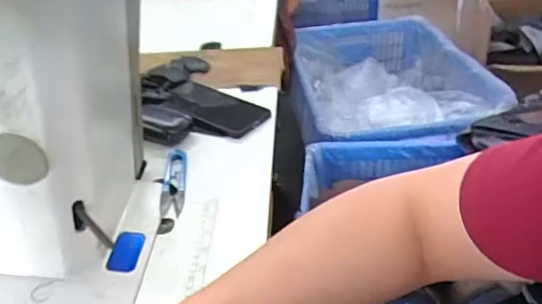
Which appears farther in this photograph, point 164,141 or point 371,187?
point 164,141

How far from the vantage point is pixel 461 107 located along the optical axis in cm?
120.7

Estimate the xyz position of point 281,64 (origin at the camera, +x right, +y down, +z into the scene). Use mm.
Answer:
(17, -146, 860)

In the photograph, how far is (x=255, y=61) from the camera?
882 mm

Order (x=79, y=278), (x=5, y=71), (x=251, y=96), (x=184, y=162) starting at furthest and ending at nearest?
(x=251, y=96)
(x=184, y=162)
(x=79, y=278)
(x=5, y=71)

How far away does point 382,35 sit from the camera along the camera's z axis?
185.3 cm

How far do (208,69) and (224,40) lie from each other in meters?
1.332

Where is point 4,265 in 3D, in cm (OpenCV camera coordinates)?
(-23.8, 10.1, 45.9)

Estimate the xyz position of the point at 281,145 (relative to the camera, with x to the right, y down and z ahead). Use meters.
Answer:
(0.014, -0.008, 0.659)

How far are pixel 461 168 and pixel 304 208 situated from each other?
0.528 metres

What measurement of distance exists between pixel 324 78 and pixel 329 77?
0.054ft

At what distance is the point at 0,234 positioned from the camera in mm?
441

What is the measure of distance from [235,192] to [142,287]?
0.148 m

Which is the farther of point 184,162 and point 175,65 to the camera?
point 175,65

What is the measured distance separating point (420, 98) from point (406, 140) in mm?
311

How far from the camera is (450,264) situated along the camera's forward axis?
37.1cm

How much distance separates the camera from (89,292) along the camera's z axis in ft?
1.501

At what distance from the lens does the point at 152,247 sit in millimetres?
516

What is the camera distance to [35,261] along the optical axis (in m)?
0.458

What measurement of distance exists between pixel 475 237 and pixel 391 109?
2.936 feet

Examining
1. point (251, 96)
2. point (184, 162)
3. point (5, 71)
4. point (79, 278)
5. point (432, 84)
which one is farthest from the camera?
point (432, 84)

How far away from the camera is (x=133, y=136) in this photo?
1.791ft

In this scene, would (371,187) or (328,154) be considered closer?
(371,187)
